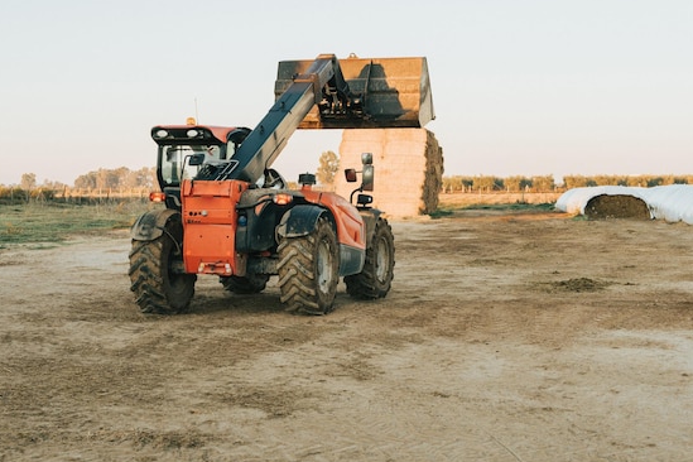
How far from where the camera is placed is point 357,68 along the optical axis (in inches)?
575

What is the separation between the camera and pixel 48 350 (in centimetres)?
885

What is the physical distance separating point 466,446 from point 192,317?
6.14 m

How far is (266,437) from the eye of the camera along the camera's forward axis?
5.74m

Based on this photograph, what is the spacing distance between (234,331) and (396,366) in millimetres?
2658

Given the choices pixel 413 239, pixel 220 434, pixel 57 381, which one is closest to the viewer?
pixel 220 434

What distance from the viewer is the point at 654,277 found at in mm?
15331

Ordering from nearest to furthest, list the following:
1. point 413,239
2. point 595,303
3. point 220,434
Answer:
point 220,434
point 595,303
point 413,239

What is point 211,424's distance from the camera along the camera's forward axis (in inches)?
238

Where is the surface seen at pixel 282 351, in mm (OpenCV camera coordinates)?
(-646, 1210, 8752)

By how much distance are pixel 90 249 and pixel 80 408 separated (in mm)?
16093

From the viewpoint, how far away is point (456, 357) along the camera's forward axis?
835cm

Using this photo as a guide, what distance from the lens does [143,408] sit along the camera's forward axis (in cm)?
651

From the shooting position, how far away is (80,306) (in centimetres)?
1206

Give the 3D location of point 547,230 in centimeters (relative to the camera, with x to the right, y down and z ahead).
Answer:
(664, -2, 2883)

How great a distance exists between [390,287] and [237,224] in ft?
12.4

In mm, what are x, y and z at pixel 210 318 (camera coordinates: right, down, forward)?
(-1714, 1102, 10953)

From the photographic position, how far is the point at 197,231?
34.4 ft

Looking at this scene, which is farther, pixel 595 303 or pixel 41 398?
pixel 595 303

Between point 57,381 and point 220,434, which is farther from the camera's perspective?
point 57,381

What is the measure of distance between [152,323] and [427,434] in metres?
5.55

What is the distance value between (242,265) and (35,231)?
20642 mm

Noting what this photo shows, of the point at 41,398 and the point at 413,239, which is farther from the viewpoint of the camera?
the point at 413,239
